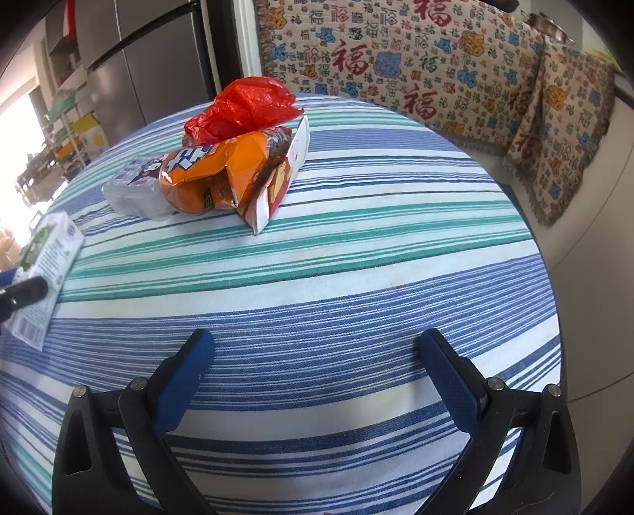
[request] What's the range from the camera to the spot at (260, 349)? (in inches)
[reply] 4.3 in
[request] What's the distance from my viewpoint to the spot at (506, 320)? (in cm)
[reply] 11.0 cm
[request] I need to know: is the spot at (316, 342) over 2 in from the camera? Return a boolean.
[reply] True
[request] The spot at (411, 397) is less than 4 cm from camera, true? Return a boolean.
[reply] False
